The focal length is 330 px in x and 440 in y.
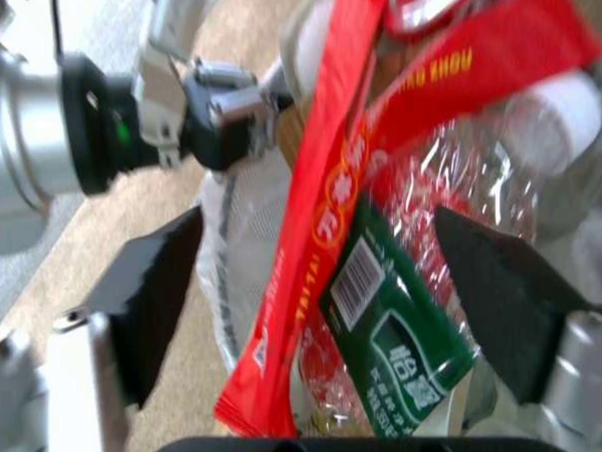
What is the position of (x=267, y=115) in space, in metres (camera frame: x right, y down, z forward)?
(-0.026, -0.063, 0.245)

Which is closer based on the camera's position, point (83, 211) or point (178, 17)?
point (178, 17)

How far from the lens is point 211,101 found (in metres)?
0.221

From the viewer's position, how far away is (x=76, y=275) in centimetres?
85.0

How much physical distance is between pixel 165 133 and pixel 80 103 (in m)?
0.050

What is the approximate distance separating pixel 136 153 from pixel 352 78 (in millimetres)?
151

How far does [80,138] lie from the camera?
0.198 meters

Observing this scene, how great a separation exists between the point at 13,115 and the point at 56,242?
952 mm

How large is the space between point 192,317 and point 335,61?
0.682 metres

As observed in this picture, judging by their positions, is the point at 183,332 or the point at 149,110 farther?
the point at 183,332

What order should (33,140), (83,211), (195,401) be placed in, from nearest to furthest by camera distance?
(33,140) → (195,401) → (83,211)

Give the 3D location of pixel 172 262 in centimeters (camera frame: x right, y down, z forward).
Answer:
(-4.2, 0.9, 10.6)

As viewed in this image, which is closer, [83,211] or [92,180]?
[92,180]

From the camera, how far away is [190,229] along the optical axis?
0.122 meters

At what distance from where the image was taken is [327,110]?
0.166m

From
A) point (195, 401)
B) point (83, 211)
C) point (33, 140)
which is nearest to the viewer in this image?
point (33, 140)

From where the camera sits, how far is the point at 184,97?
0.694 ft

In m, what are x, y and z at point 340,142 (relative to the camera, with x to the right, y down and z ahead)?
(0.019, -0.031, 0.161)

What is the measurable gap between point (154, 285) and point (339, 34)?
13.1 cm

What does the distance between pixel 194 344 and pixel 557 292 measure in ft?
2.428

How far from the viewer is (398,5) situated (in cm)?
15.9

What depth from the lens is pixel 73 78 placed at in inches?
7.70

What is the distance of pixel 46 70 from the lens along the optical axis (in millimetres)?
193
